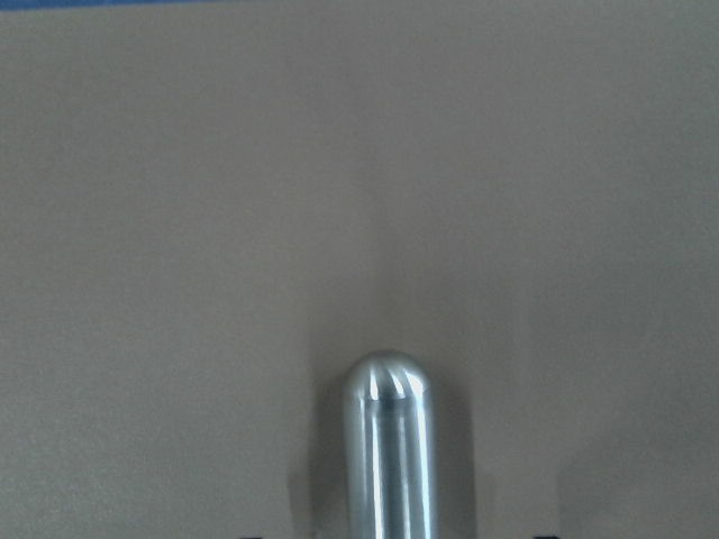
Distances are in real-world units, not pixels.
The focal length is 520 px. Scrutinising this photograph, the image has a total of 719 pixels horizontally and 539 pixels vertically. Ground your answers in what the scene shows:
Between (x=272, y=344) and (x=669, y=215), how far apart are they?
4.70 inches

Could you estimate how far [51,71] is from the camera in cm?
14.1

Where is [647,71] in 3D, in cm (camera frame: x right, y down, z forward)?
(7.9, -5.6, 14.4)

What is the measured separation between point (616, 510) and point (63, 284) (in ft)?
0.58

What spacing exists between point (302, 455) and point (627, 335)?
10.2 centimetres

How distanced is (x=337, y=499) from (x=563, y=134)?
125mm

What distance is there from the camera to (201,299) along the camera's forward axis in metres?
0.15

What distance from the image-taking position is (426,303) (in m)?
0.15

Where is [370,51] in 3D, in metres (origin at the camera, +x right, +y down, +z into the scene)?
(0.003, -0.060, 0.142)

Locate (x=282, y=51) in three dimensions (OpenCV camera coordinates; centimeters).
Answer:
(-2.1, -6.0, 14.1)

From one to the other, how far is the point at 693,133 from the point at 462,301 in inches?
3.15

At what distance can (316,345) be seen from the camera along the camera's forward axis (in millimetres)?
152

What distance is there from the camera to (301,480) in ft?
0.51

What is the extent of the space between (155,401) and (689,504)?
0.542ft

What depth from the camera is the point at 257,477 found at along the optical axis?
0.513ft

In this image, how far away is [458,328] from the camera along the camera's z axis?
0.498 feet

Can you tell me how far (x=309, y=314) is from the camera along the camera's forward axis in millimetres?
150

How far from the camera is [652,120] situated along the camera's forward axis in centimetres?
14.5
